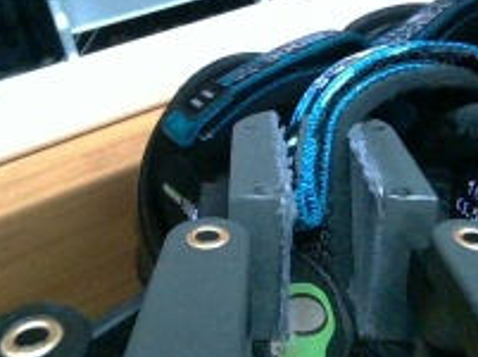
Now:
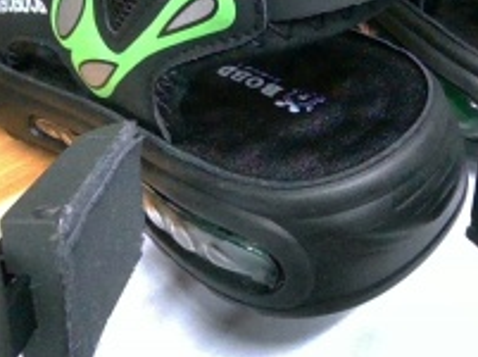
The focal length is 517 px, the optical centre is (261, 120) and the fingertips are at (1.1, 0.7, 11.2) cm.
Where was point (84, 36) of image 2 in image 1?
[310, 348]
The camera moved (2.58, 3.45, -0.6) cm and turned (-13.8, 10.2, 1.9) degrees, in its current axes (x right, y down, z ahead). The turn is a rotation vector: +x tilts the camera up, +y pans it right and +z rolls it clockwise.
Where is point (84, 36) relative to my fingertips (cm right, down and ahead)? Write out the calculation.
In image 1: (310, 348)
Lens distortion: small
With the camera's turn undone = (310, 348) rotated by (13.8, -10.2, -1.9) degrees = (222, 211)
Disparity in y = 211 - 36 = 175 px
Pixels from centre = 211 - 120 = 91 px
Depth = (focal length * move down - pixels from centre * move ahead) / disparity = (517 * 3.45 - 91 * (-0.6)) / 175 = (1783.65 - (-54.6)) / 175 = 1838.25 / 175 = 10.5 cm
Right of the camera = (x - centre x) * depth / focal length = (84 - 261) * 10.5 / 517 = -3.6 cm
Down from the camera = (y - centre y) * depth / focal length = (36 - 120) * 10.5 / 517 = -1.7 cm
From the fingertips = (right, down, depth) - fingertips = (-3.6, -1.7, 10.5) - (1.1, 0.7, 11.2) = (-4.7, -2.4, -0.7) cm
Between the fingers? no
